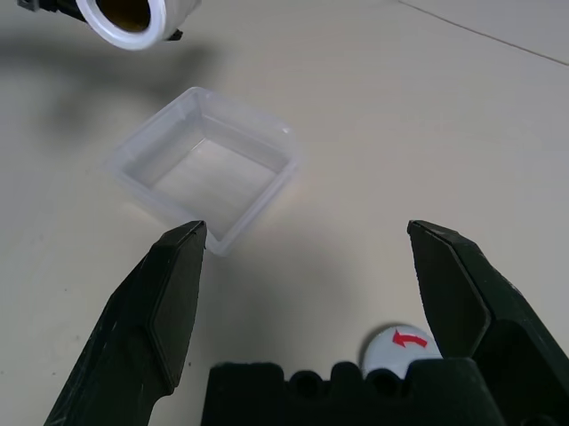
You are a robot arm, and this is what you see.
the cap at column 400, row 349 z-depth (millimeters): 196
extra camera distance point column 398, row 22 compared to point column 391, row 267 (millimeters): 186
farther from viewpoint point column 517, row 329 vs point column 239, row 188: point column 239, row 188
